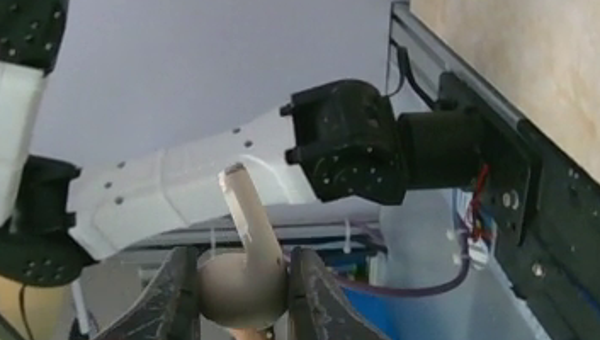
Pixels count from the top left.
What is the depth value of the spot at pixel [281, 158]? 55.4 cm.
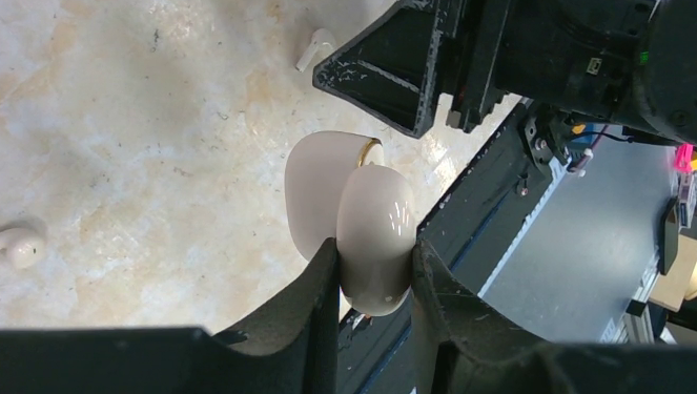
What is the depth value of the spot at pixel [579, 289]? 61.7 cm.
